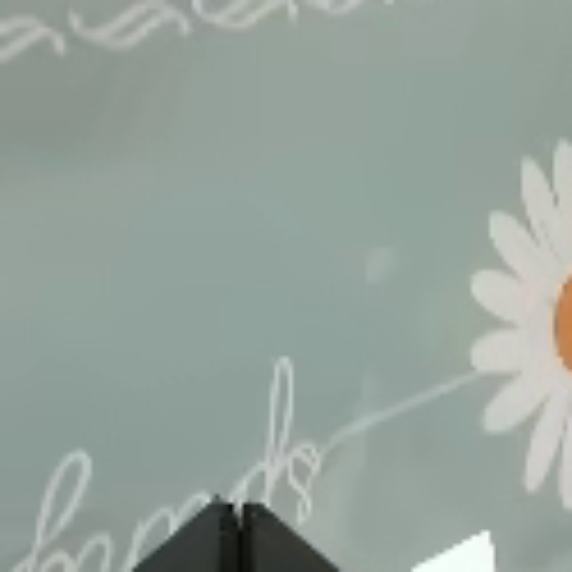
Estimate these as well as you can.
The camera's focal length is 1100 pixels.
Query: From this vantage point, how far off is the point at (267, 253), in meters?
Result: 0.288 m.
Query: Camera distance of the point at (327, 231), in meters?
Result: Its depth is about 0.300 m.
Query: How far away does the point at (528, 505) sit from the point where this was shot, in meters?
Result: The depth is 0.354 m.
